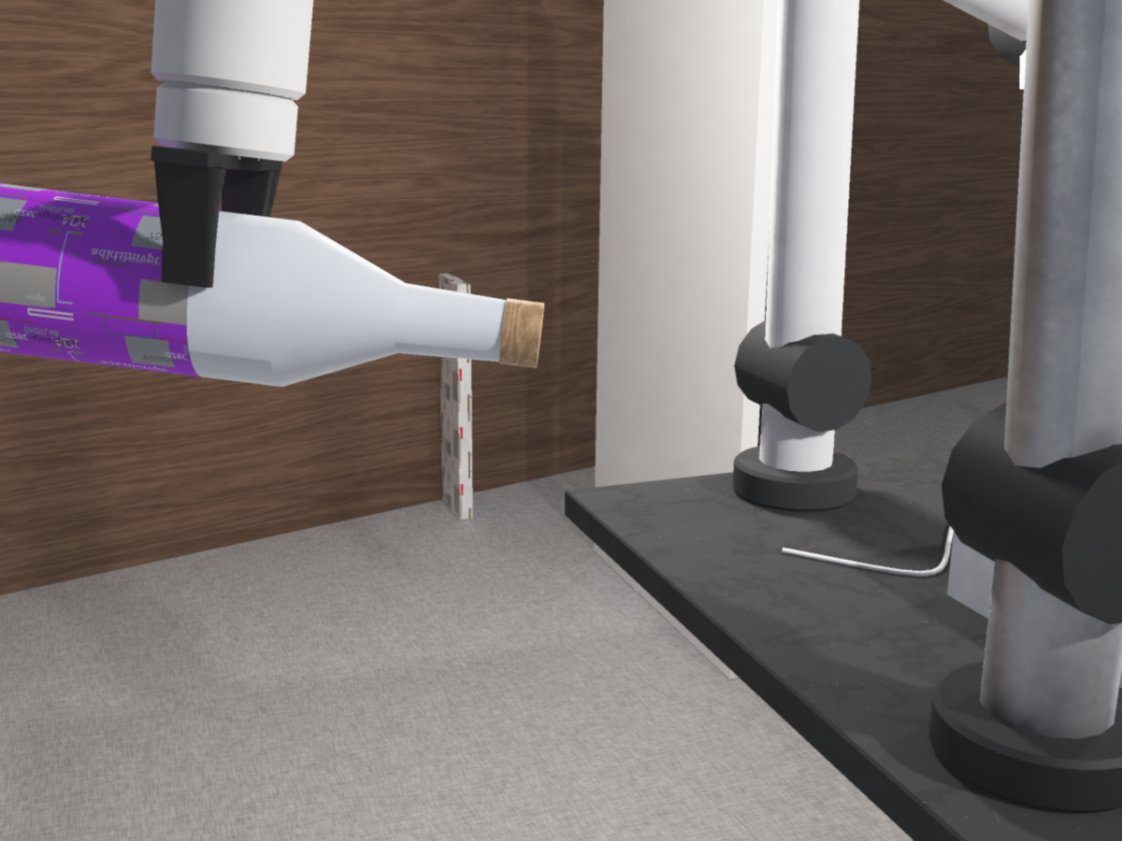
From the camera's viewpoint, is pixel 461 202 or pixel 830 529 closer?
pixel 830 529

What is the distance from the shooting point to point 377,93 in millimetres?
3570

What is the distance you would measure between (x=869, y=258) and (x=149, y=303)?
470.5cm

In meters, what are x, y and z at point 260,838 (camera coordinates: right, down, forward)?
(-0.539, 0.751, 2.241)

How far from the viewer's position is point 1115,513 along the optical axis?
27.53 inches

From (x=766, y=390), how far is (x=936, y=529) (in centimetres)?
21.3

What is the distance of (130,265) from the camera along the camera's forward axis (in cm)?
53.4

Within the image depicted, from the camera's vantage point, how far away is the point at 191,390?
3.440m

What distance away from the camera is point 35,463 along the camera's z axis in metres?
3.236

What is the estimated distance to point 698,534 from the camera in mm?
1186

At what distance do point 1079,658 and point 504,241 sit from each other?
10.852ft

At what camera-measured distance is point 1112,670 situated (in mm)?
756

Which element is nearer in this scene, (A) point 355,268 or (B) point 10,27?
(A) point 355,268

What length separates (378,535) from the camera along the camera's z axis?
12.143 ft

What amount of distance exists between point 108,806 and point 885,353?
3.731 m

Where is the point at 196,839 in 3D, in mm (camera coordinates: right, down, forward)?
(-652, 751, 2236)

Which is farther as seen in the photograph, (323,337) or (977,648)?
(977,648)
